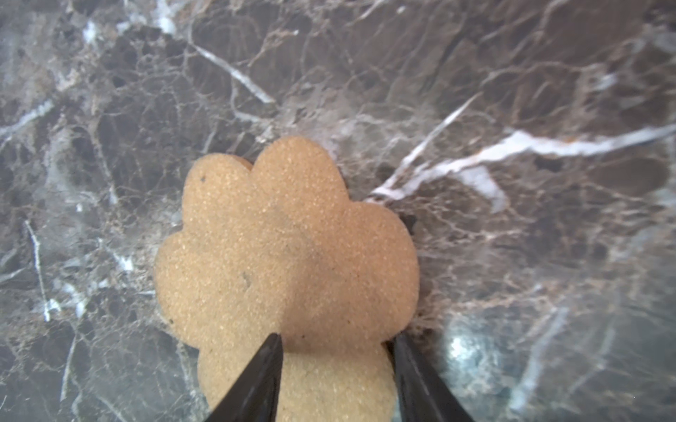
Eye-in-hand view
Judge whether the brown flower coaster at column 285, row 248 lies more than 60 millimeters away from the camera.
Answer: Yes
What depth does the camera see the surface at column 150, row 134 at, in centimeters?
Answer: 11.2
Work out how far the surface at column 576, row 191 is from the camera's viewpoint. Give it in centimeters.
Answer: 8.1
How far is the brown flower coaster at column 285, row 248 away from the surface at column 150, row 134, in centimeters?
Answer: 8.4
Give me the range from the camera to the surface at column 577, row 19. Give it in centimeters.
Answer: 7.6
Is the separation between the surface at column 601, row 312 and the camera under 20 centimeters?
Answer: Yes
